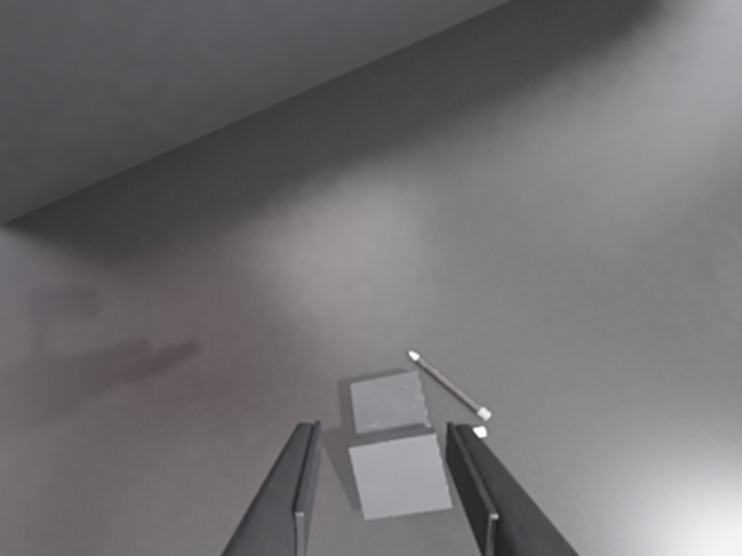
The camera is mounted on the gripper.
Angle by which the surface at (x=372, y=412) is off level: 0°
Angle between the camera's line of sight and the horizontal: 60°
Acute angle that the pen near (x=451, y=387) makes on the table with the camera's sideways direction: 43°
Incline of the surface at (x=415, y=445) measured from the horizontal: 26°
